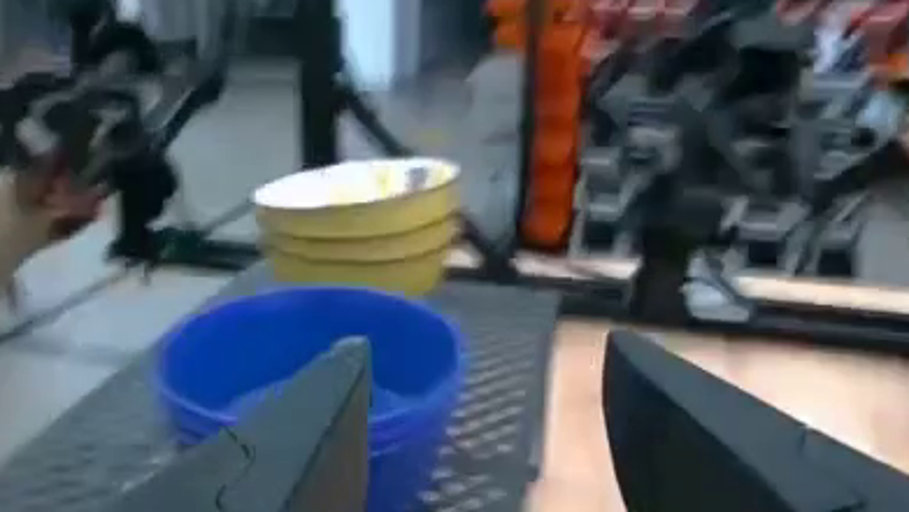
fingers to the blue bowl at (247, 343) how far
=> 0.25 m
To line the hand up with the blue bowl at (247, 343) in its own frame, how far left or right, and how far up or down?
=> left 0.09 m, down 0.11 m
